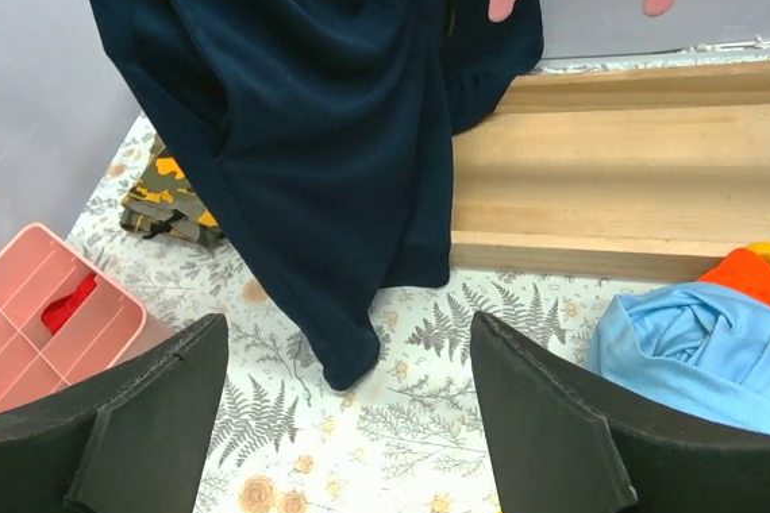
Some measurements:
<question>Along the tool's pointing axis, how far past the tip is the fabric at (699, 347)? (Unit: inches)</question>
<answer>4.4 inches</answer>
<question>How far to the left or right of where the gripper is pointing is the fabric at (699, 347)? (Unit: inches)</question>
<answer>9.7 inches right</answer>
